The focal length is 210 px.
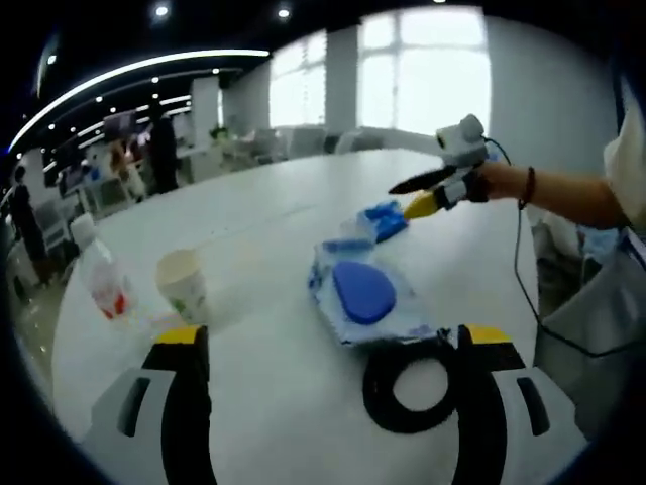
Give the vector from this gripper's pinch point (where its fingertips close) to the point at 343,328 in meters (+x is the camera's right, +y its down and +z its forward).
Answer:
(0.014, 0.039, 0.073)

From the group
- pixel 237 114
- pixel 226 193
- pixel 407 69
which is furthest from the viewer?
pixel 237 114

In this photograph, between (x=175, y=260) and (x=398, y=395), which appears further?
(x=175, y=260)

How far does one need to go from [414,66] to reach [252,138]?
7.621 ft

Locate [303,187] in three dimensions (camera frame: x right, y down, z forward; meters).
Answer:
(-0.093, -0.164, 0.687)

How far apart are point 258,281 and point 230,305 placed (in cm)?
6.0

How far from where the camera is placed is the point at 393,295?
248mm

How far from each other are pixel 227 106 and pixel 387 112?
5284 mm

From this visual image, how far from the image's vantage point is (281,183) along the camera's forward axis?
29.02 inches

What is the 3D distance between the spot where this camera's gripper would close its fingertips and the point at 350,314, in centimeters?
10.5

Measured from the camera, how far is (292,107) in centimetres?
338.2

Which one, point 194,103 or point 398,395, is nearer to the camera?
point 398,395

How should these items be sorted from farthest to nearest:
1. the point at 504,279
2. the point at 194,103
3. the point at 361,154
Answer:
the point at 194,103, the point at 361,154, the point at 504,279

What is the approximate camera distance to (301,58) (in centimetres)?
276.1

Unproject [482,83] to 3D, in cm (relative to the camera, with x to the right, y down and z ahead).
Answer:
(150.7, -153.2, 130.1)

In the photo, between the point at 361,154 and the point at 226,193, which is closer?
the point at 226,193

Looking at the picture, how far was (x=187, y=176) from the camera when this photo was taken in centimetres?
237.9

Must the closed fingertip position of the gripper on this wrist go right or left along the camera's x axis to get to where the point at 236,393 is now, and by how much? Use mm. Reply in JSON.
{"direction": "left", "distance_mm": 90}

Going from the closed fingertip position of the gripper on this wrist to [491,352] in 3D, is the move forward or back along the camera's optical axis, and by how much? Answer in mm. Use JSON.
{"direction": "back", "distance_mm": 59}

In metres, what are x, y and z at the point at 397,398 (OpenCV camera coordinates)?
(0.063, 0.154, 0.155)

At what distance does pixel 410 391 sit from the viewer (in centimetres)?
16.0

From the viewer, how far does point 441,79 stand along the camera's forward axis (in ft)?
5.251

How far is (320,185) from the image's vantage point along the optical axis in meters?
0.707

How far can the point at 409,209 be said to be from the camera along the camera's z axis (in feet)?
0.811

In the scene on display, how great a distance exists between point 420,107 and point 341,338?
2.546 meters

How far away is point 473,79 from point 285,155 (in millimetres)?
2404

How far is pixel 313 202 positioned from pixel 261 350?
42.9 cm
